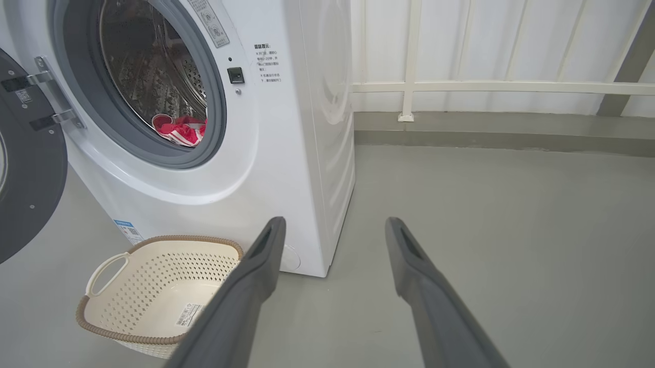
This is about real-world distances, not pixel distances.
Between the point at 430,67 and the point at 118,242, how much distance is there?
1.293 m

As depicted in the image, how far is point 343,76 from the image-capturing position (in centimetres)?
55.1

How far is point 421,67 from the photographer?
1035 millimetres

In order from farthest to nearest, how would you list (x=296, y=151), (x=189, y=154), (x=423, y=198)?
1. (x=423, y=198)
2. (x=189, y=154)
3. (x=296, y=151)

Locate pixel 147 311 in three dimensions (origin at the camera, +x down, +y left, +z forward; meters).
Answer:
(0.286, 0.397, 0.547)

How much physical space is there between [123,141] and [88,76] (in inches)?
4.97

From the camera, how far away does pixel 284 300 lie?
540 mm

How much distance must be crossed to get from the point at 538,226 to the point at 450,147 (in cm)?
46.8

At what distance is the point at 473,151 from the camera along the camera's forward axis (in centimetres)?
96.7

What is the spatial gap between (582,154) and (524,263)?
2.073 feet

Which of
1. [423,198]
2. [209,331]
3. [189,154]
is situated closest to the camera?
[209,331]

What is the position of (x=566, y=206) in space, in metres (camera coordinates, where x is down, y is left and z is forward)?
(0.062, -0.665, 0.669)

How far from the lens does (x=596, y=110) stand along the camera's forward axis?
0.994 metres

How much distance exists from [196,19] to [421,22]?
924mm

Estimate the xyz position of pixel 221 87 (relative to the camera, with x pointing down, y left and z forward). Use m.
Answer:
(-0.142, 0.153, 0.367)

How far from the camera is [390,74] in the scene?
1.059m

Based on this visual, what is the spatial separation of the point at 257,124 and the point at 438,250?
0.510 meters

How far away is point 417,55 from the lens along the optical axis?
95.9 cm

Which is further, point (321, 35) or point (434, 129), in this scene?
point (434, 129)

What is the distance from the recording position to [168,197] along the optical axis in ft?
1.738

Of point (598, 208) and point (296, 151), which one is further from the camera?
point (598, 208)

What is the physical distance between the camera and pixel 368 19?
0.968m

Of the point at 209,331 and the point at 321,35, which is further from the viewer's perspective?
the point at 321,35
